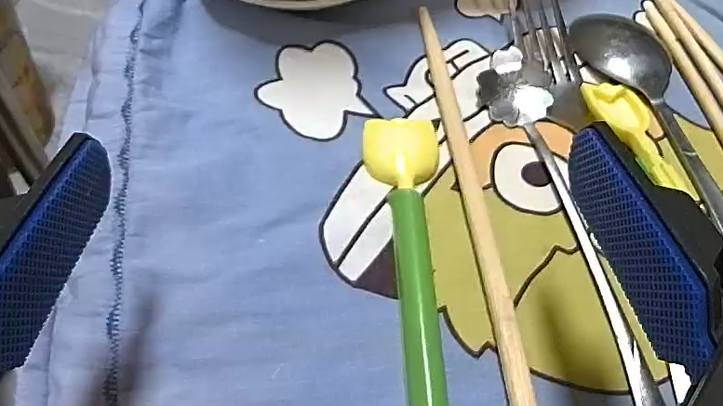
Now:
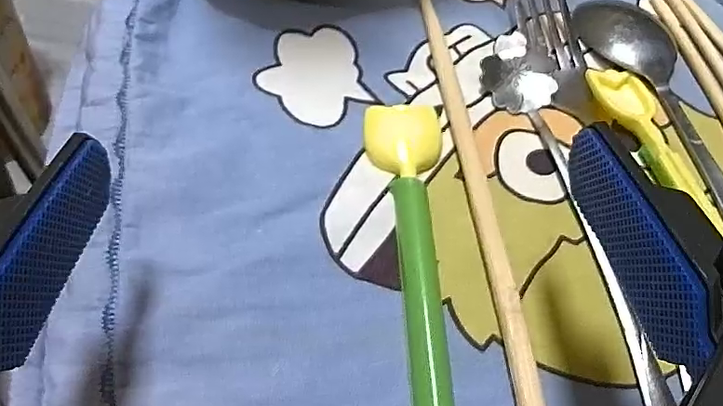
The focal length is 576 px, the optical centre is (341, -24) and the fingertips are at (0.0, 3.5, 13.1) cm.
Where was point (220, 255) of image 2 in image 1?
[223, 263]
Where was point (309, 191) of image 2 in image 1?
[309, 202]
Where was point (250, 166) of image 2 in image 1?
[252, 178]
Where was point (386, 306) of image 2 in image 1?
[383, 312]
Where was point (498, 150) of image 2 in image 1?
[494, 162]
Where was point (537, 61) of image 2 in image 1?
[533, 75]
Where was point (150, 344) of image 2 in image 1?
[154, 349]
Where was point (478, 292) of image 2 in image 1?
[473, 300]
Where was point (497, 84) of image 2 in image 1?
[493, 97]
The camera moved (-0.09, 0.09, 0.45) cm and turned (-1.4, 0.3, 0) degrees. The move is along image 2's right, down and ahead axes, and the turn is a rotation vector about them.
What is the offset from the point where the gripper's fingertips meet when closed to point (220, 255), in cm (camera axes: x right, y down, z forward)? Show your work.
In image 1: (223, 263)
Lens distortion: too large to triangulate
Estimated depth ≈ 13.8 cm
Right of the camera ≈ -3.2 cm
Down from the camera ≈ 7.4 cm
Offset = (right, down, depth) - fingertips = (-3.2, 7.4, 13.8) - (0.0, 3.5, 13.1) = (-3.2, 3.9, 0.7) cm
Between the fingers? no
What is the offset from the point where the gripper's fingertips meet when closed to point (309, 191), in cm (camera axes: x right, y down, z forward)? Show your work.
In image 1: (309, 202)
Lens distortion: small
Without the rotation = (309, 202) rotated by (1.4, -0.3, 0) degrees = (306, 186)
Parallax in y = 186 - 191 = -5 px, too small to triangulate
Estimated depth ≈ 15.7 cm
Right of the camera ≈ -0.9 cm
Down from the camera ≈ 6.2 cm
Offset = (right, down, depth) - fingertips = (-0.9, 6.2, 15.7) - (0.0, 3.5, 13.1) = (-0.9, 2.7, 2.6) cm
Between the fingers? no
